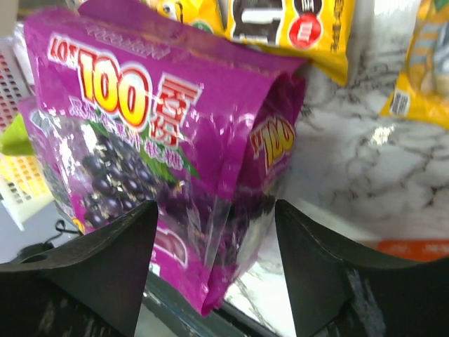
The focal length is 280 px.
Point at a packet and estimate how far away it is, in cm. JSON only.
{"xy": [184, 128], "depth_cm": 10.3}
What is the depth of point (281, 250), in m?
0.13
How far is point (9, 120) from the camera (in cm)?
45.4
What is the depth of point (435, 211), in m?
0.11
